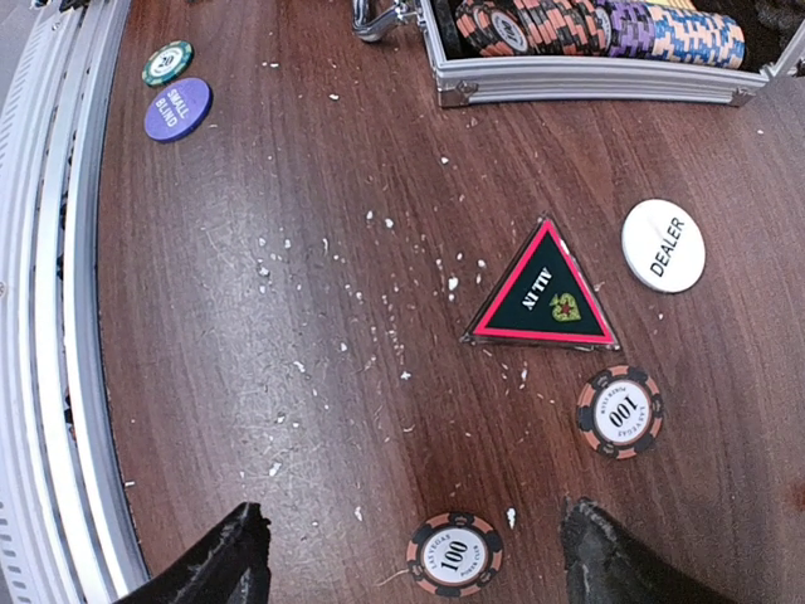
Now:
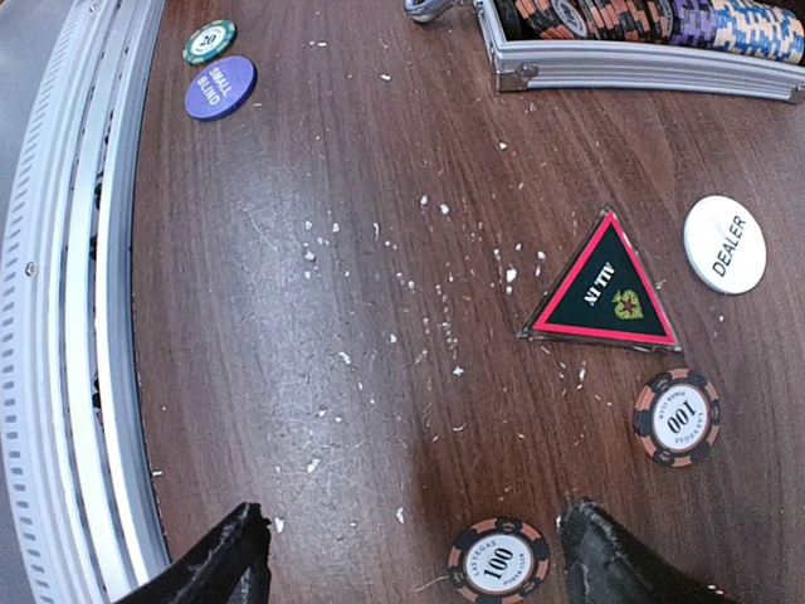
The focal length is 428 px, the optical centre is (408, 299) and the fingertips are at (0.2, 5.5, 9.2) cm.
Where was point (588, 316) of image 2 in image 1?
[527, 320]
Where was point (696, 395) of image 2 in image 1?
[636, 390]
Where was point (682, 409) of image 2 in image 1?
[623, 404]
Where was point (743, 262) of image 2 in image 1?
[682, 261]
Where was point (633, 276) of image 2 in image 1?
[570, 280]
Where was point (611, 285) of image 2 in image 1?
[549, 289]
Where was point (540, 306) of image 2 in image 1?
[480, 311]
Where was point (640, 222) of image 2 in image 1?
[578, 227]
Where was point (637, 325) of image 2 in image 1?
[575, 326]
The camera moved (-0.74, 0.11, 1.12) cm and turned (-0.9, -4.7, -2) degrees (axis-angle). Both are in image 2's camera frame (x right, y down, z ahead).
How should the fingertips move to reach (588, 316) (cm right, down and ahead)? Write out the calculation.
In image 1: (527, 320)
Lens distortion: too large to triangulate
Depth by eye ≈ 15.3 cm
Right of the camera ≈ 6.9 cm
Down from the camera ≈ 0.7 cm
From the fingertips = (right, down, depth) − fingertips = (6.9, 0.7, 15.3) − (0.2, 5.5, 9.2) = (6.7, -4.8, 6.1) cm
Is that point where the fingertips would close? no
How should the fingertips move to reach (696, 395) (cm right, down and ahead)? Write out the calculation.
In image 1: (636, 390)
Lens distortion: too large to triangulate
Depth by eye ≈ 14.4 cm
Right of the camera ≈ 11.7 cm
Down from the camera ≈ 3.9 cm
From the fingertips = (right, down, depth) − fingertips = (11.7, 3.9, 14.4) − (0.2, 5.5, 9.2) = (11.5, -1.6, 5.2) cm
Is that point where the fingertips would close? no
